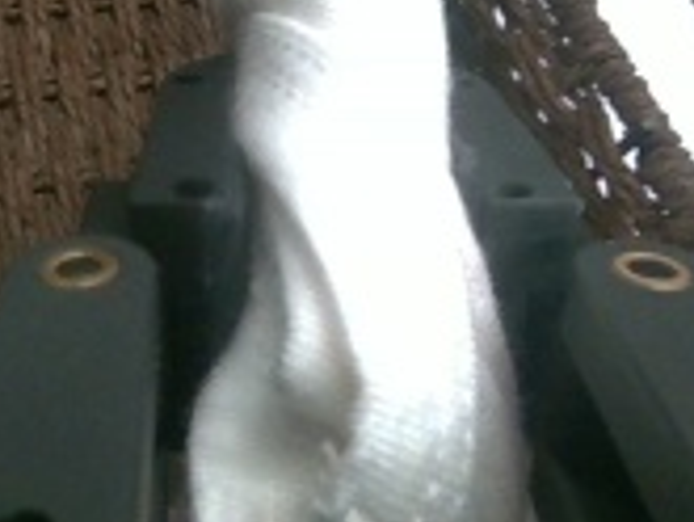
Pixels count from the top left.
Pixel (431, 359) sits 7.6 cm from the camera.
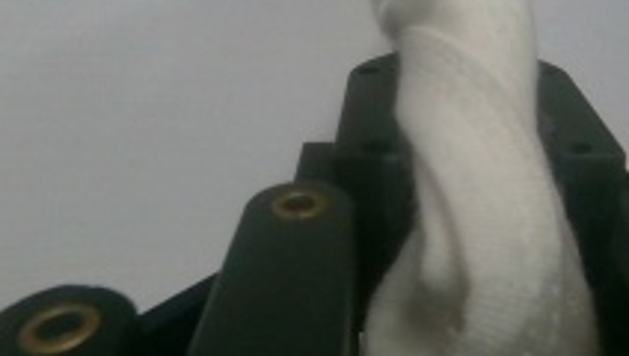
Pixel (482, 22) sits 8.5 cm from the camera.
